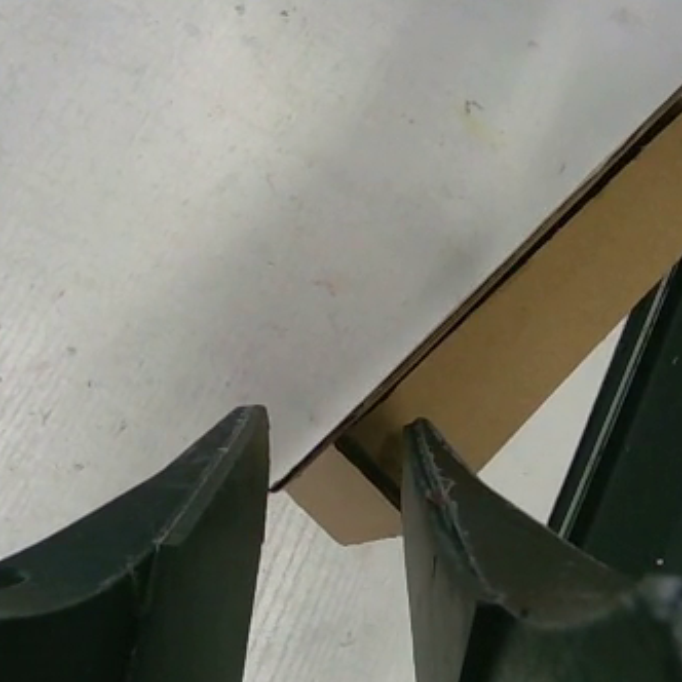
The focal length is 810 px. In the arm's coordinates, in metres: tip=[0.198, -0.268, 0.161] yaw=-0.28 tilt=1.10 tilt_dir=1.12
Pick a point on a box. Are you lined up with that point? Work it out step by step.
Box: at (498, 356)
Spot straight below the gripper: (322, 434)
Gap right in the image ≈ 0.038 m
Gap up in the image ≈ 0.017 m
Image right, in the arm's axes = (cos(yaw), sin(yaw)) = (cos(-0.28), sin(-0.28)) = (0.961, -0.276)
Image up, in the arm's axes = (-sin(yaw), cos(yaw)) = (0.276, 0.961)
Move = gap right × image right + gap up × image up = 0.038 × (0.961, -0.276) + 0.017 × (0.276, 0.961) = (0.041, 0.006) m
Target = tip + move = (0.198, -0.268) + (0.041, 0.006) = (0.239, -0.262) m
Length of the move = √(0.041² + 0.006²) = 0.041 m
Lined up (within 0.02 m)? 0.041 ≥ 0.02, so no
